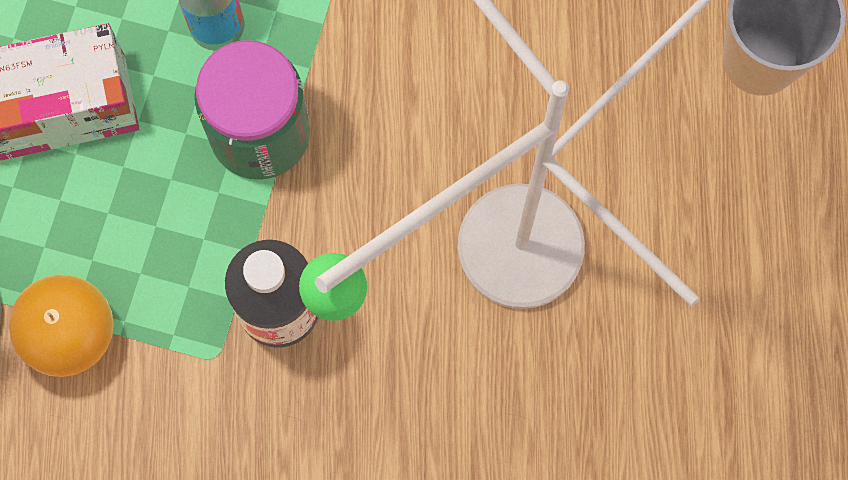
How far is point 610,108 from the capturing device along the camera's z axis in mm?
1427

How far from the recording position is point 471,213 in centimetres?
139.1

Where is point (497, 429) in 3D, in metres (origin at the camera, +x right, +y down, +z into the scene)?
(0.059, 0.153, 1.363)

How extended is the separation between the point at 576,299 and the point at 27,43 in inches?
19.36

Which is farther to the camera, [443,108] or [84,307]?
[443,108]

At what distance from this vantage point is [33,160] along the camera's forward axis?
55.66 inches

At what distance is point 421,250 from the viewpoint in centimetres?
139.8

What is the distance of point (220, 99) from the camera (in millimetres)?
1303

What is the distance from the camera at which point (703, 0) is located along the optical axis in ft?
3.639

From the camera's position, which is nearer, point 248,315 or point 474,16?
point 248,315

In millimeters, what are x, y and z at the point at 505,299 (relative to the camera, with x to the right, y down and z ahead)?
(66, 48, 1374)

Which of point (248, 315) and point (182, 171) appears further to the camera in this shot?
point (182, 171)

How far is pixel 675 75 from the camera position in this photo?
143.5 centimetres

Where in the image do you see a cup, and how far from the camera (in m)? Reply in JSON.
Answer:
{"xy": [778, 41], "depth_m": 1.238}

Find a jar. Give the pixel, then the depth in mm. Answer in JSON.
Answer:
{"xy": [253, 109], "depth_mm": 1301}

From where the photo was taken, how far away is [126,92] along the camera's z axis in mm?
1378

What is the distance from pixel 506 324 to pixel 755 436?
220 millimetres

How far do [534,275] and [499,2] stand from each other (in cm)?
24.5

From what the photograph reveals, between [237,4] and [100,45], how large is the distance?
4.63 inches
